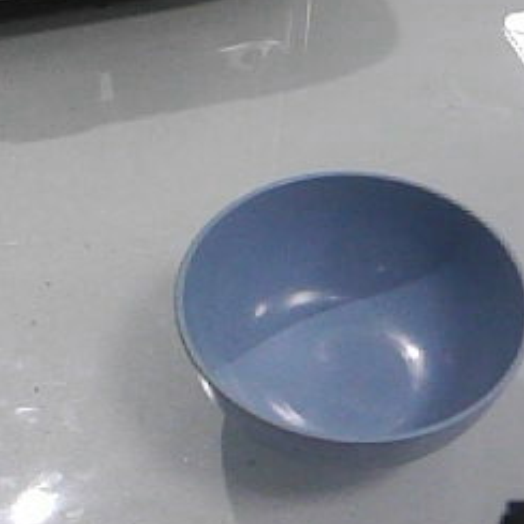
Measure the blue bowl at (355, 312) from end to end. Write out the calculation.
Actual size: about 13.1 cm
Endpoints: (177, 282), (523, 348)
Apparent size = sqrt((523 - 177)^2 + (348 - 282)^2) = 352 px
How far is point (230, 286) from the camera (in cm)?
43.7
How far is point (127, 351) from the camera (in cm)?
45.2
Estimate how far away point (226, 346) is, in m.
0.43
